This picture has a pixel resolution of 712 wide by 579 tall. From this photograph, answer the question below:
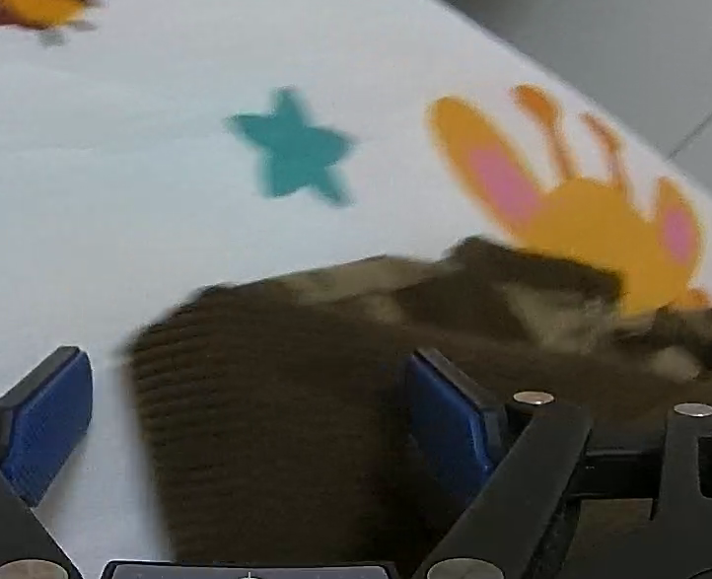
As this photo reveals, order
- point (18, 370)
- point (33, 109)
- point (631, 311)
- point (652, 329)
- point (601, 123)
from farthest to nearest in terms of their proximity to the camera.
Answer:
1. point (601, 123)
2. point (631, 311)
3. point (652, 329)
4. point (33, 109)
5. point (18, 370)

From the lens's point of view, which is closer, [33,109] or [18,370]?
[18,370]

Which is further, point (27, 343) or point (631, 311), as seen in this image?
point (631, 311)

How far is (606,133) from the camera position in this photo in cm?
34.0

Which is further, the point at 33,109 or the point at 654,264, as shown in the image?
the point at 654,264

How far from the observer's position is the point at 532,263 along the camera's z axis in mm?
230

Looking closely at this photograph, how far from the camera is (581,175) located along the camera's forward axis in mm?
308

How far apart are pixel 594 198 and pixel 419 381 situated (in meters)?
0.195

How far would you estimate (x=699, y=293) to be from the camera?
1.054ft

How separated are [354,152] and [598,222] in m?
0.116

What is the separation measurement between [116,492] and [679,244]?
0.283 meters

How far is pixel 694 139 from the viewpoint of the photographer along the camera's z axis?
35.71 inches

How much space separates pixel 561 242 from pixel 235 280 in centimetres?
14.1

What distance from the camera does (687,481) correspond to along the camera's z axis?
0.261 feet

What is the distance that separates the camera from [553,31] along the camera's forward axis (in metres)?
1.147

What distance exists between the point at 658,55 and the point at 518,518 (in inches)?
40.91

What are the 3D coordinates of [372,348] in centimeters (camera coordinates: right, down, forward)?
(0.4, 1.3, 16.4)

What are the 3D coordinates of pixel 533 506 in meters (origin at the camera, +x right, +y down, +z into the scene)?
(0.020, 0.024, 0.079)

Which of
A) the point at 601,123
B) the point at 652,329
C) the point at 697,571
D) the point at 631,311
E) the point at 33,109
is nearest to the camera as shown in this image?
the point at 697,571

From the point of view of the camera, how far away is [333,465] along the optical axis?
149 millimetres

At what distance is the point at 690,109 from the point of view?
0.912m

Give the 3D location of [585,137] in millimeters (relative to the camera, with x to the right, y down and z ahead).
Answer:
(106, -66, 325)

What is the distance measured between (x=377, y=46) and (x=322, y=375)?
16.7 centimetres
